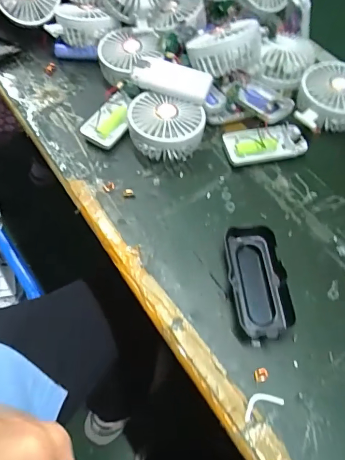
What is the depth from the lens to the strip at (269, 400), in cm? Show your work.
Opposite edges: (244, 419), (284, 400)
Physical size across the line of sight ~ 3.7 cm
Size in pixels = sqrt((284 - 244)**2 + (419 - 400)**2) = 44 px
Focal length ~ 380 px
Depth = focal length * physical size / size in pixels = 380 * 3.7 / 44 = 32.0 cm
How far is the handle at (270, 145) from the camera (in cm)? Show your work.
Opposite edges: (224, 151), (305, 138)
Physical size across the line of sight ~ 9.7 cm
Size in pixels = sqrt((305 - 224)**2 + (151 - 138)**2) = 82 px
Depth = focal length * physical size / size in pixels = 380 * 9.7 / 82 = 45.0 cm
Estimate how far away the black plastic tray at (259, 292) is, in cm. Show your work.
Opposite edges: (246, 227), (270, 339)
Physical size across the line of sight ~ 11.0 cm
Size in pixels = sqrt((270 - 246)**2 + (339 - 227)**2) = 115 px
Depth = focal length * physical size / size in pixels = 380 * 11.0 / 115 = 36.3 cm
